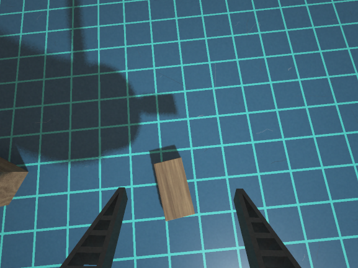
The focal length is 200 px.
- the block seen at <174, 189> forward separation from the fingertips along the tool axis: 5.1 centimeters
